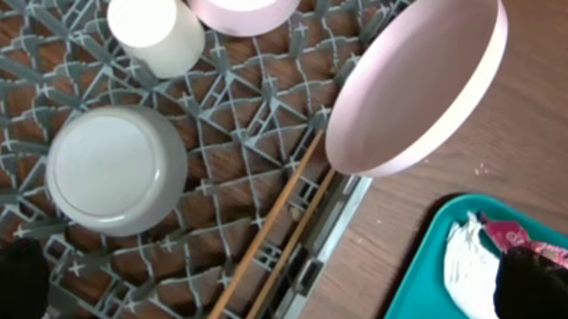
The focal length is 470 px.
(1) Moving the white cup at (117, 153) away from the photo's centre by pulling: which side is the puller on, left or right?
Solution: Left
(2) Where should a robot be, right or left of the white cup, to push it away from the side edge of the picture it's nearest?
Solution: Left
